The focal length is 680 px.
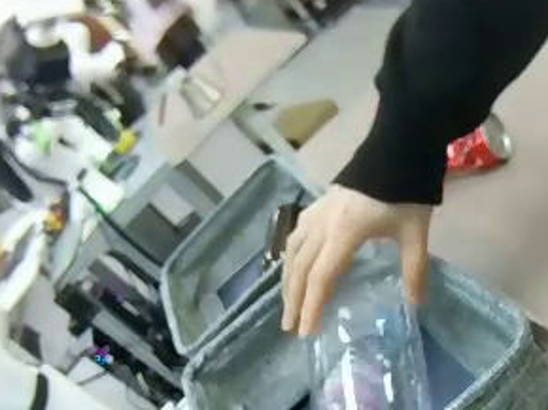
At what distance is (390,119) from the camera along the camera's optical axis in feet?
1.545

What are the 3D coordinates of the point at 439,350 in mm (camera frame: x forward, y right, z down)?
(545, 135, 119)

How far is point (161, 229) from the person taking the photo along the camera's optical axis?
242.3 centimetres

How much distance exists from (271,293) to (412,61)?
27.1cm

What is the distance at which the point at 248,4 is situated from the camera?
476.1 centimetres

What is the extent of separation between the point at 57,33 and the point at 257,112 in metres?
1.949

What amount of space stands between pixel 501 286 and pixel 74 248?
1.886m

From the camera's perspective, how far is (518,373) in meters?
0.365

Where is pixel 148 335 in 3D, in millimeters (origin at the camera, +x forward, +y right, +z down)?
(2409, -457, 453)

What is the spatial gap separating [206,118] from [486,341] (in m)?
1.967

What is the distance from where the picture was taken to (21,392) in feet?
2.847

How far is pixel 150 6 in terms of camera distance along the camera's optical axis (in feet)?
15.076

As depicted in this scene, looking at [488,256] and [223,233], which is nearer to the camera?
[488,256]

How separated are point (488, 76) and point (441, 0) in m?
0.060

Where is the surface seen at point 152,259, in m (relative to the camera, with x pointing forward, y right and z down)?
(2.316, -0.417, 0.178)

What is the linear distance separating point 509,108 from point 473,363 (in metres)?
0.353

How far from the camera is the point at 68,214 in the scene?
2.459m

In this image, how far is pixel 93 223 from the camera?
221.2 cm

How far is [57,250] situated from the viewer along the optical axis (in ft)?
7.707
